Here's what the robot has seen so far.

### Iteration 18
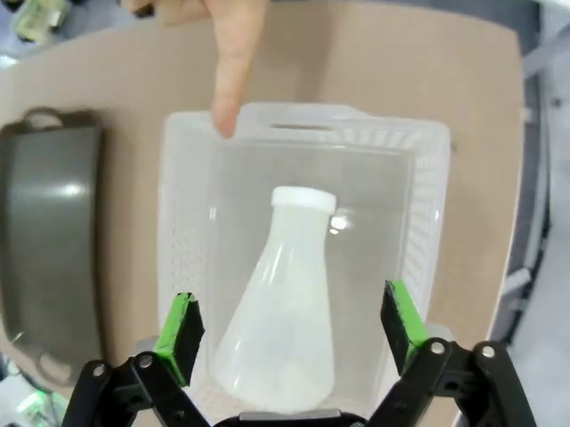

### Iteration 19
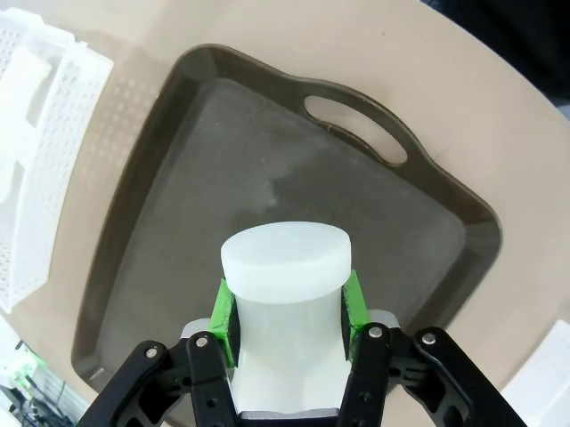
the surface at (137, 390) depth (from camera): 81 mm.
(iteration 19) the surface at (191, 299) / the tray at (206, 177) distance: 109 mm.
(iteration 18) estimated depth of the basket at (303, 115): 218 mm.
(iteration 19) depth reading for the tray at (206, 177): 250 mm.
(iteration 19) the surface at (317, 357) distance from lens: 125 mm.
